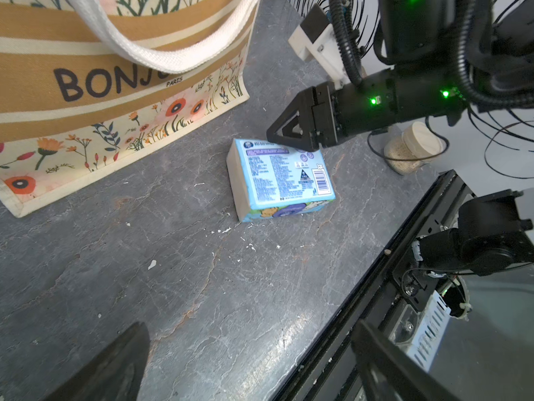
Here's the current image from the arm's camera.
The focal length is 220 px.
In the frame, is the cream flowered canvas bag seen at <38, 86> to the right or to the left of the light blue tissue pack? left
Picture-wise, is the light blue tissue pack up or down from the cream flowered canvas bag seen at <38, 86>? down
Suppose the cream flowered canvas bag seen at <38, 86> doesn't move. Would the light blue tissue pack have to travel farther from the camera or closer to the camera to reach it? closer
